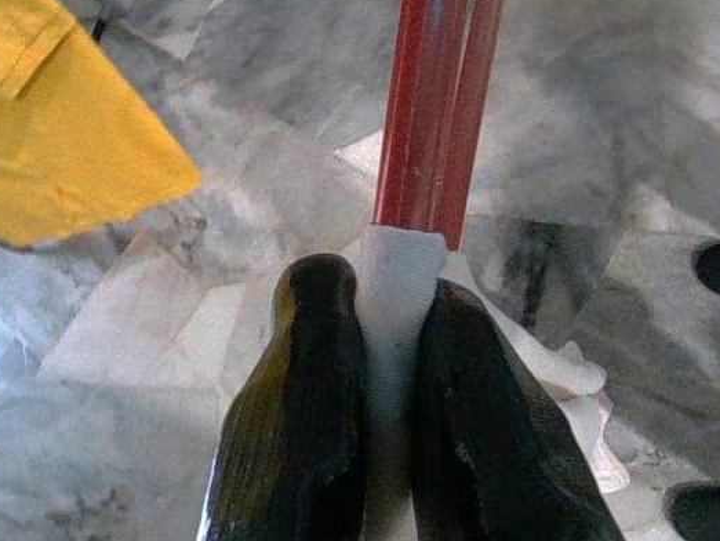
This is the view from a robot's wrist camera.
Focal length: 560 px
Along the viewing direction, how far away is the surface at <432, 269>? about 0.079 m
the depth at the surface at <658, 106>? about 0.774 m
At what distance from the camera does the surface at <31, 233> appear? about 0.766 m
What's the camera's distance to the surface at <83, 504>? about 0.870 m
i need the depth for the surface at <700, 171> about 0.734 m
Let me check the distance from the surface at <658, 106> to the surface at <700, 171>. about 0.110 m
